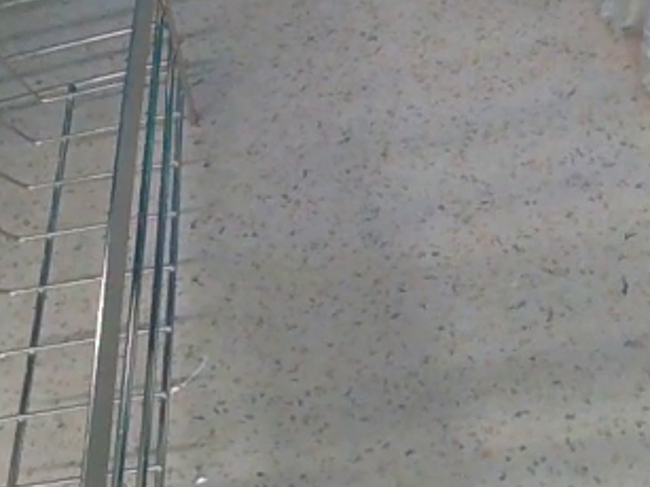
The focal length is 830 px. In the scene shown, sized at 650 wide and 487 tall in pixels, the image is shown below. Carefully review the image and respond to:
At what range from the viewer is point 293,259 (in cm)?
38.7

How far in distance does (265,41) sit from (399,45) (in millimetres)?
79

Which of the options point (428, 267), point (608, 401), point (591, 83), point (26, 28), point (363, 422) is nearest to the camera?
point (608, 401)

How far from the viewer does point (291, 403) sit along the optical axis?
0.351 metres

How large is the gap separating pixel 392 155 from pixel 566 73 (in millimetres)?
95

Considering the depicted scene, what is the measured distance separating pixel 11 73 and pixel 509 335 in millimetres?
336

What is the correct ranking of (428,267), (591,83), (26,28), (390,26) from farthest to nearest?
(26,28)
(390,26)
(591,83)
(428,267)

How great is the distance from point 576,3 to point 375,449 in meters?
0.253

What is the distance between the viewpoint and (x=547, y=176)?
1.233 feet

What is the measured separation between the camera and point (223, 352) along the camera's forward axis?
371 millimetres

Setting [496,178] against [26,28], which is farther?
[26,28]

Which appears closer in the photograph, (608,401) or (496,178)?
(608,401)

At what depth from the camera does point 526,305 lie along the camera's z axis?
34.6 cm

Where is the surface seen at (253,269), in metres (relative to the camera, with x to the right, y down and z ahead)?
(-0.034, 0.012, 0.390)

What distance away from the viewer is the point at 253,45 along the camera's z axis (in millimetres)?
468

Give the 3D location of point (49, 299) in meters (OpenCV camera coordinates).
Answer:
(-0.135, 0.027, 0.411)

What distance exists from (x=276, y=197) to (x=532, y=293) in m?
0.132

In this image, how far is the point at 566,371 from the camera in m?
0.328

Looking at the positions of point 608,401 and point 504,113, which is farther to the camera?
point 504,113

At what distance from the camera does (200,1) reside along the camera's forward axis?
501 mm

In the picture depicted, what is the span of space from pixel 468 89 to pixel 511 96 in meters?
0.022

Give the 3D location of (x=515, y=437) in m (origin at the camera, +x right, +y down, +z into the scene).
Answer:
(0.072, 0.073, 0.321)

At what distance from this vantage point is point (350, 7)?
0.465 meters
